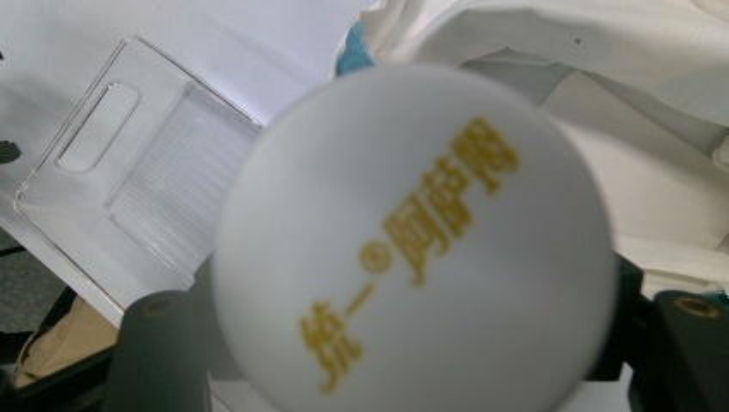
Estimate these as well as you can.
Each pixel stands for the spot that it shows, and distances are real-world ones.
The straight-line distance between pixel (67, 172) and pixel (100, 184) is 0.042 m.
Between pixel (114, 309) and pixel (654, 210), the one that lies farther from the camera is pixel (114, 309).
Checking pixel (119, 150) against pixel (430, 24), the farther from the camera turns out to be pixel (119, 150).
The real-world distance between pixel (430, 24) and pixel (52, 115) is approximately 0.385 m.
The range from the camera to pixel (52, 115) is 0.373 m.
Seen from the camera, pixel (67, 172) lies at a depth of 0.364 m.
